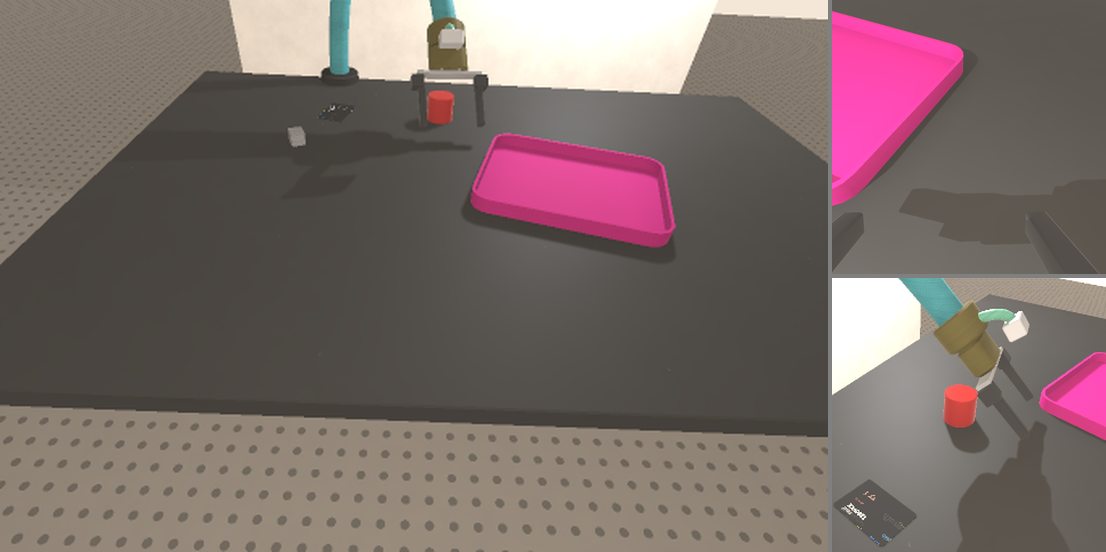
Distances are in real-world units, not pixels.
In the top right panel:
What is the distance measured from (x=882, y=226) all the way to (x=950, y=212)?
5.3cm

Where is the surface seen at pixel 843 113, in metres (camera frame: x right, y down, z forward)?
(-0.139, -0.026, 0.212)

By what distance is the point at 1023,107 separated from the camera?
239 millimetres

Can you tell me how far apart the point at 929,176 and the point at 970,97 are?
0.382 ft

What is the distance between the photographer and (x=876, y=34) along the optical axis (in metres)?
0.320

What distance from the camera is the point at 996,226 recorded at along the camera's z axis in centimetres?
15.3

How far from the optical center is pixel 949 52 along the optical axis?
28.5 cm

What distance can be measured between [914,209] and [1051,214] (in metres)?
0.110

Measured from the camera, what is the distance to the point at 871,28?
1.036 feet

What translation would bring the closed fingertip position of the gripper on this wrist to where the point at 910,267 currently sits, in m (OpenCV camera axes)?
(-0.024, 0.036, 0.012)

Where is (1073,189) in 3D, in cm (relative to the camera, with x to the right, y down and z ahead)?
(9.1, 4.6, 17.6)

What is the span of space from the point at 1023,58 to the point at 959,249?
0.277 meters

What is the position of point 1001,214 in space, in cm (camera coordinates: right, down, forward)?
(2.6, 6.2, 15.9)

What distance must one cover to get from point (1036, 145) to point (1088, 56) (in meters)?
0.214

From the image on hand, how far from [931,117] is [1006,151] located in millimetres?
90

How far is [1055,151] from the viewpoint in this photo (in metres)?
0.202

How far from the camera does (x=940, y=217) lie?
15.4 centimetres

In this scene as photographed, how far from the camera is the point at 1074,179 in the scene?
18.3 cm

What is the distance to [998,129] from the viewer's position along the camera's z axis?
0.215m
